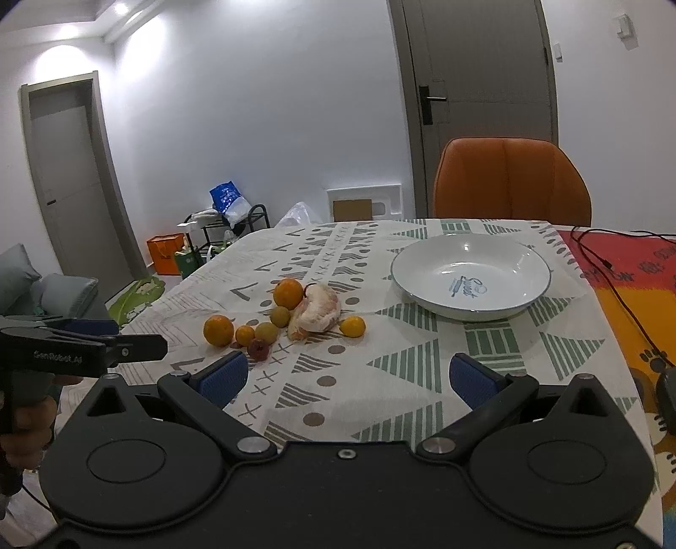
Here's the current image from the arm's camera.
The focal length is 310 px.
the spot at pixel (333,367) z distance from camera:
0.3 meters
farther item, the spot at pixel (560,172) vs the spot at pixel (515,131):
the spot at pixel (515,131)
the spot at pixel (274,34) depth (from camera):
1.5 meters
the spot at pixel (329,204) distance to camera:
1.9 meters
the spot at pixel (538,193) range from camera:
0.8 meters
